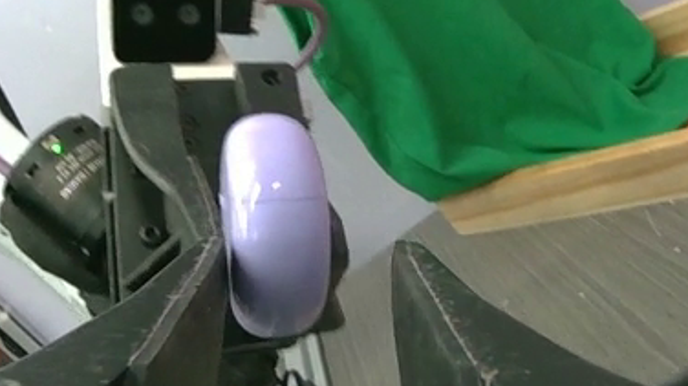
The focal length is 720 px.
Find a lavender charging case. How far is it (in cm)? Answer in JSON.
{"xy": [277, 211], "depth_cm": 14.0}
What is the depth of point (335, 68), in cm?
60.9
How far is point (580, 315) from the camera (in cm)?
51.1
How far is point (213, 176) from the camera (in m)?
0.250
